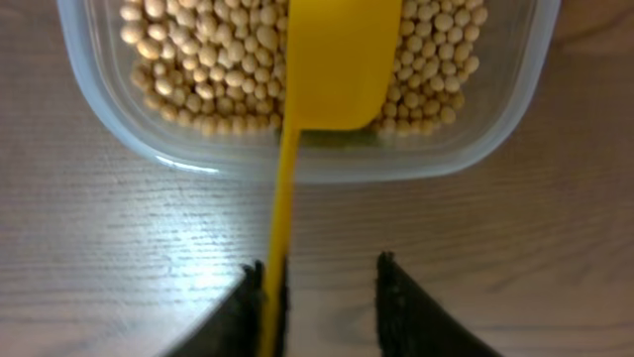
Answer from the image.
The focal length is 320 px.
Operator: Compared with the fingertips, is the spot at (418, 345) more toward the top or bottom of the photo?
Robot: Bottom.
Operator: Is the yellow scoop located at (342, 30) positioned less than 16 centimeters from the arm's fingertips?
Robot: Yes.
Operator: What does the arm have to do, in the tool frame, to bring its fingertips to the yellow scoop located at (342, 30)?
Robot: 0.9 centimeters to the right; 7.1 centimeters up; 4.7 centimeters forward.
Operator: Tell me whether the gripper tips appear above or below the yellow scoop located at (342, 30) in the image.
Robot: Below.
